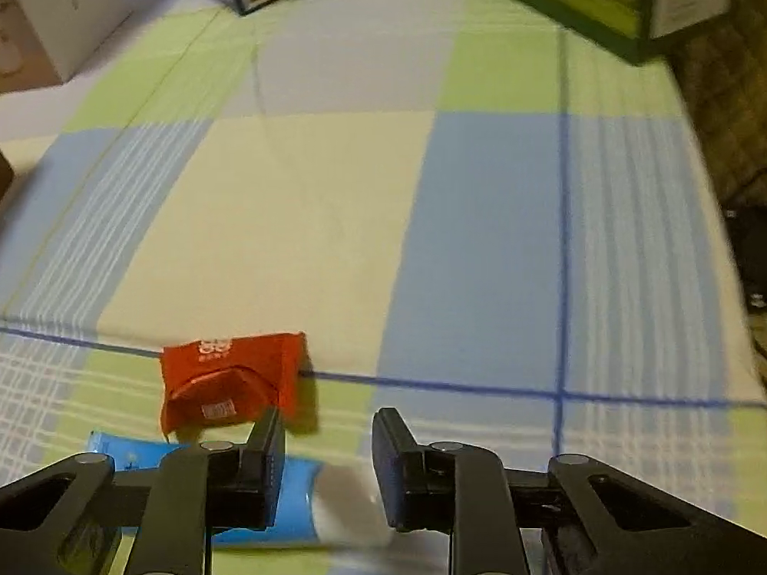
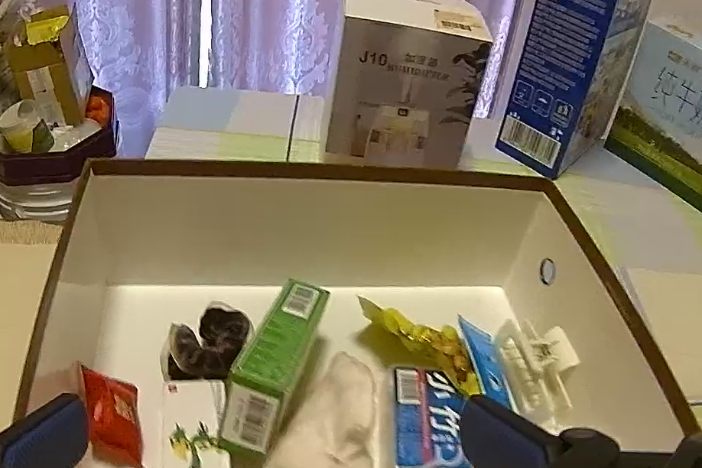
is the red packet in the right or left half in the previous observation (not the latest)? left
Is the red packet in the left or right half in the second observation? left
